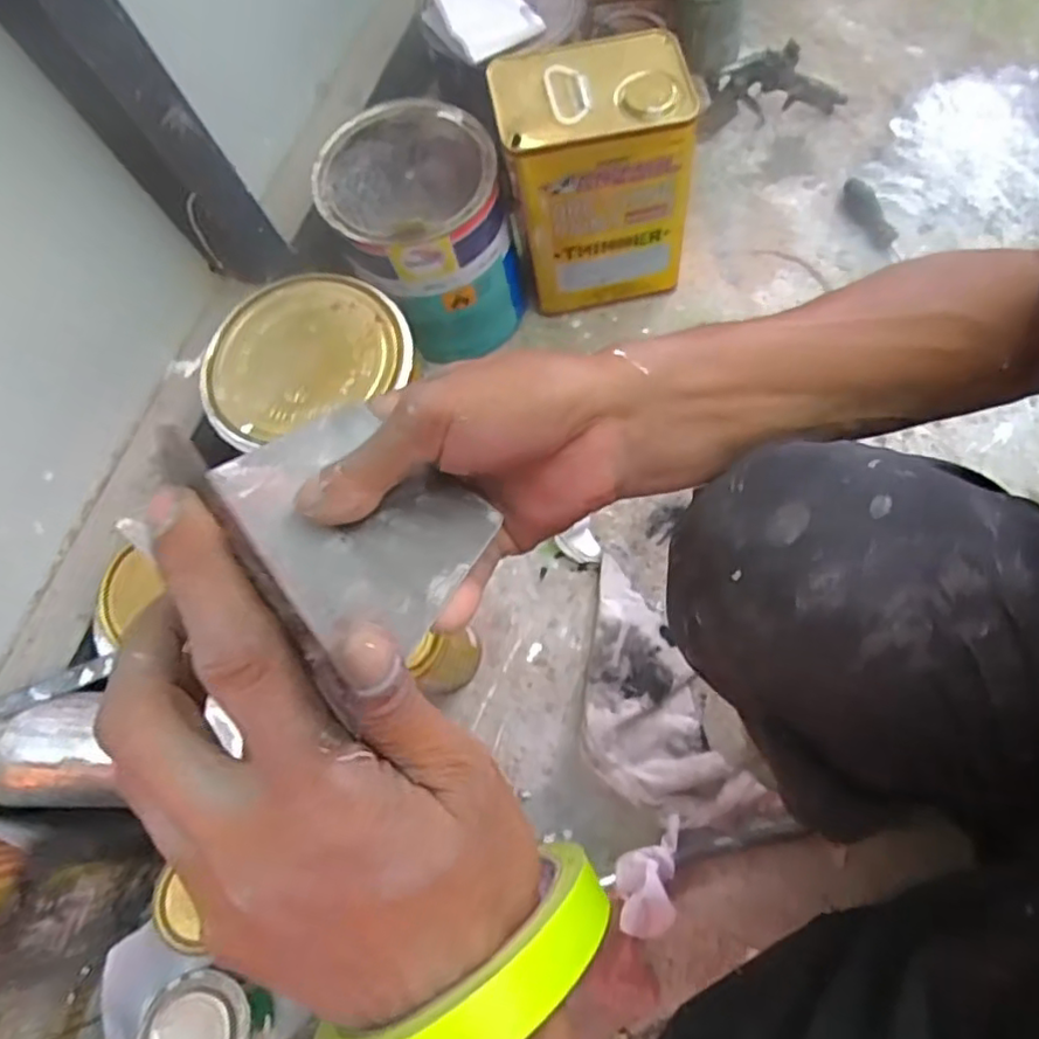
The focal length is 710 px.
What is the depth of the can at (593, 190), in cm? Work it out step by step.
Opposite edges: (584, 40), (638, 300)
Actual size: about 26.7 cm
Size in the image = sqrt((638 - 584)^2 + (300 - 40)^2) = 266 px
Distance = focal length * actual size / size in the image = 710 * 26.7 / 266 = 71.3 cm
